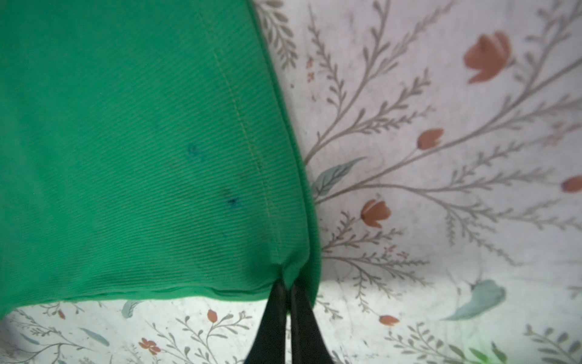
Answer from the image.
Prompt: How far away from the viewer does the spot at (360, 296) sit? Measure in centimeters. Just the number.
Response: 9.9

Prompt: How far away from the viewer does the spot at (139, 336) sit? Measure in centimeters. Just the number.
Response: 15.8

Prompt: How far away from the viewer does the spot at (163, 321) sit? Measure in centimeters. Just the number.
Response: 14.3

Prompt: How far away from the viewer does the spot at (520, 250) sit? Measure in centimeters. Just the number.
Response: 7.6

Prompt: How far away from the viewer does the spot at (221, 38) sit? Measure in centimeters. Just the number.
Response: 7.0

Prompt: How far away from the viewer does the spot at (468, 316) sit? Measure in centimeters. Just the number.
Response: 9.0

